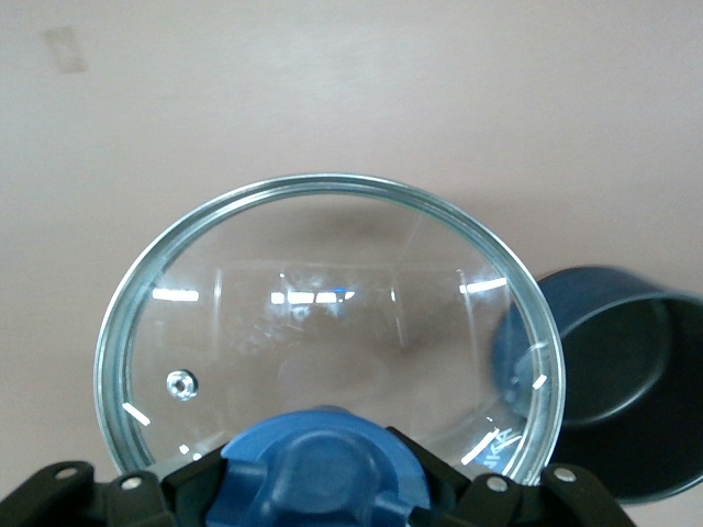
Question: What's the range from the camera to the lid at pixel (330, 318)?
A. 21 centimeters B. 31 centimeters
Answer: B

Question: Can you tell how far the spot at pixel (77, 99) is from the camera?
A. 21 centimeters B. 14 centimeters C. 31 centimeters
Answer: C

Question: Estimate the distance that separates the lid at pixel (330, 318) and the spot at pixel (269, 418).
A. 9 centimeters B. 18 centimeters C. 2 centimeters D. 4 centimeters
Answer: B

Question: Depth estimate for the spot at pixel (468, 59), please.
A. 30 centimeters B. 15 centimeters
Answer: A

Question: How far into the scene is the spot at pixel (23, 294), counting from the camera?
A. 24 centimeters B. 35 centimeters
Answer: B

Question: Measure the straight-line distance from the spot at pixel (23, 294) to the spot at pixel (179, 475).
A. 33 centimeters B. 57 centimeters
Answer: A

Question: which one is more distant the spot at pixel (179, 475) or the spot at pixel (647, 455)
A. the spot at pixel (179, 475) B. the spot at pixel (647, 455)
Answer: B

